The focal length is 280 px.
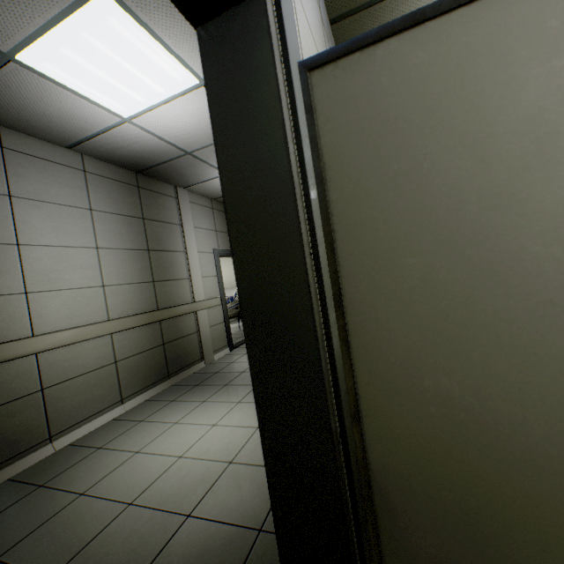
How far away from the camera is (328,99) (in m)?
0.77

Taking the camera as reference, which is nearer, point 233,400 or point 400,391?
point 400,391

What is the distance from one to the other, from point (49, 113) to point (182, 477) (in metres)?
3.49

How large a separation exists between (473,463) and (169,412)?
338 cm

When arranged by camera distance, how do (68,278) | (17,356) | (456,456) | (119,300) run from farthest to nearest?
(119,300) → (68,278) → (17,356) → (456,456)

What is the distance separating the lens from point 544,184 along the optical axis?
0.62 metres

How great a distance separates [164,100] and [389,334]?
3187 mm

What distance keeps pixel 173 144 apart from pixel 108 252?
1638mm

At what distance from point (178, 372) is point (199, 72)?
4.00 metres

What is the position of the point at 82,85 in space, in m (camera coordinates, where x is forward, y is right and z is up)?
(2.44, -1.73, 1.70)

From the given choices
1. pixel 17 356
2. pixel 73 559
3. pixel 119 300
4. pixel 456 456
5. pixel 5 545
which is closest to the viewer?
pixel 456 456

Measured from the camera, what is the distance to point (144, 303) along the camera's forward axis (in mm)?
4121

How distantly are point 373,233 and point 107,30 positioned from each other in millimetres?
2525

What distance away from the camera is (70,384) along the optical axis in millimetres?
3070

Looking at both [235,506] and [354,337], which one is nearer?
[354,337]

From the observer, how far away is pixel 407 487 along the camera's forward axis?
77 cm

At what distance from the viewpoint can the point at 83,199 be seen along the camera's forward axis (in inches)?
137

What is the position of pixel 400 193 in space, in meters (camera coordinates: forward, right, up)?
(0.73, 0.31, 0.23)

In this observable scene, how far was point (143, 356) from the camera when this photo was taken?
3.97 m

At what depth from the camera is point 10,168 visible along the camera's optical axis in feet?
9.28

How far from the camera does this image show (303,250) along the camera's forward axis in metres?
0.68

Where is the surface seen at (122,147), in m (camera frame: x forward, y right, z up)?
(3.52, -2.00, 1.68)

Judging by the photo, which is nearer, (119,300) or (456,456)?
(456,456)
